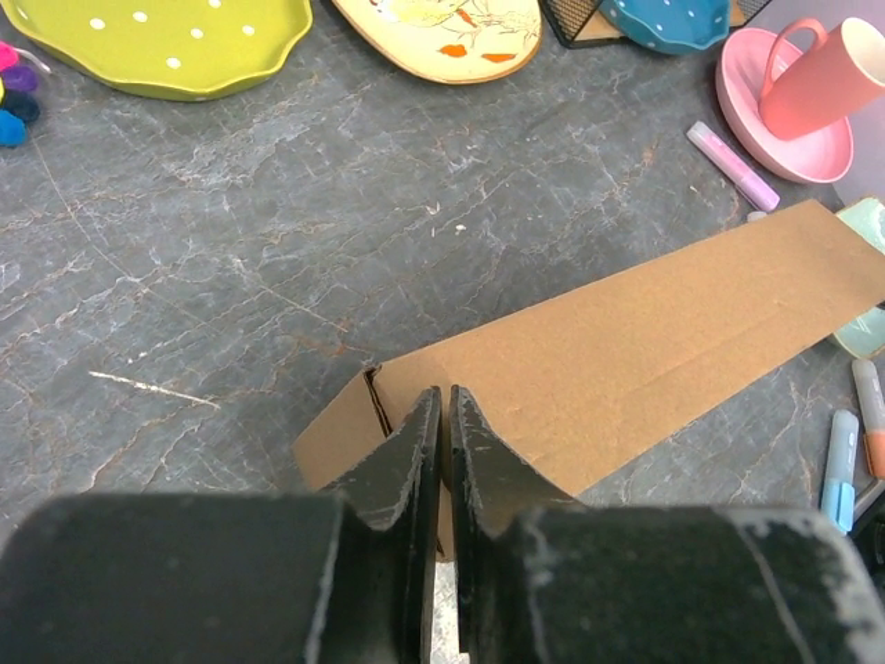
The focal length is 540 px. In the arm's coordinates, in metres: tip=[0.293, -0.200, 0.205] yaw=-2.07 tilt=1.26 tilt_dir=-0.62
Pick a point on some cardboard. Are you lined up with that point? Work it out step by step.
Cardboard: pixel (600, 370)
Going straight down, the gripper lands at: (326, 474)
Offset right in the image: about 0.056 m
Offset up in the image: about 0.016 m
Image right, in the arm's axes = (cos(yaw), sin(yaw)) = (cos(-2.07), sin(-2.07)) = (-0.479, -0.878)
Image up, in the arm's axes = (-sin(yaw), cos(yaw)) = (0.878, -0.479)
Move = offset right * image right + offset up * image up = 0.056 * (-0.479, -0.878) + 0.016 * (0.878, -0.479) = (-0.013, -0.057) m
Goal = tip + move = (0.293, -0.200) + (-0.013, -0.057) = (0.280, -0.257) m
Distance to move = sqrt((-0.013)^2 + (-0.057)^2) = 0.058 m
Lined up (within 0.02 m)? 0.058 >= 0.02, so no
